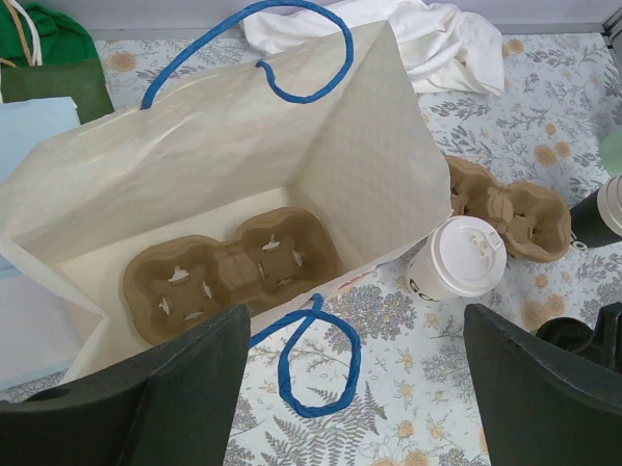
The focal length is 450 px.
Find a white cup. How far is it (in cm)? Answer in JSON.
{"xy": [459, 263], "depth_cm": 46.7}
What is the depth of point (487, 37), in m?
0.69
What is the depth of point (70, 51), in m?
0.53
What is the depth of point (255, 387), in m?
0.48
